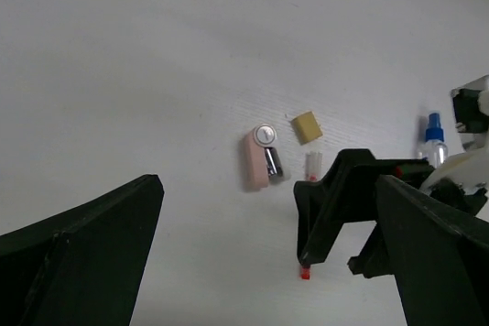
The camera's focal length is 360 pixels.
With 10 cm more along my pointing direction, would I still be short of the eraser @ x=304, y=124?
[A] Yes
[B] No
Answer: A
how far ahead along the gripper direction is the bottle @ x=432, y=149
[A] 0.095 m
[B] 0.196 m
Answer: B
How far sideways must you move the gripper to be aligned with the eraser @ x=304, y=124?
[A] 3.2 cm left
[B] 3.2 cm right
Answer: B
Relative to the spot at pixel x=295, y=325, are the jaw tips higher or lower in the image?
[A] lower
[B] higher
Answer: B
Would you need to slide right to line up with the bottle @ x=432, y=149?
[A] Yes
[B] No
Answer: A
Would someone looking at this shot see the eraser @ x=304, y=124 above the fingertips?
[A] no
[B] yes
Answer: B
